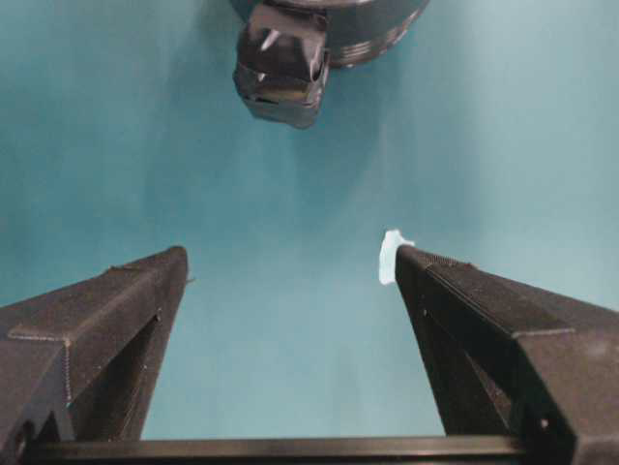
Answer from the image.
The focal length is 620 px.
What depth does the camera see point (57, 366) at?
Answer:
Maybe 9.1 cm.
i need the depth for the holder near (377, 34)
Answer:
It's 17.5 cm away.
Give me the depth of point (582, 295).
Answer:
Its depth is about 20.0 cm.
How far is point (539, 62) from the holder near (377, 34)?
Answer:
My estimate is 6.3 cm.
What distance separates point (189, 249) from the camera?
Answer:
That's 20.8 cm.
